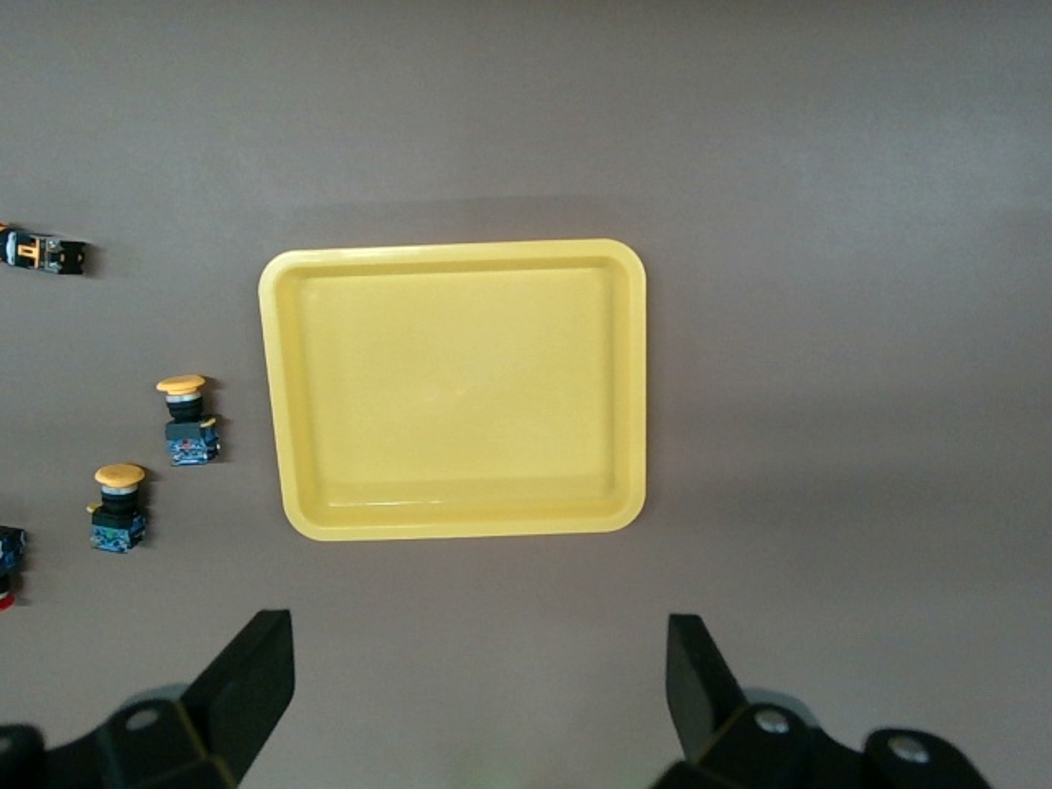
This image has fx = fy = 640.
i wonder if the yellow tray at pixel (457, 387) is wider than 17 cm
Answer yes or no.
yes
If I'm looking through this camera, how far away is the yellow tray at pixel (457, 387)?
approximately 591 mm
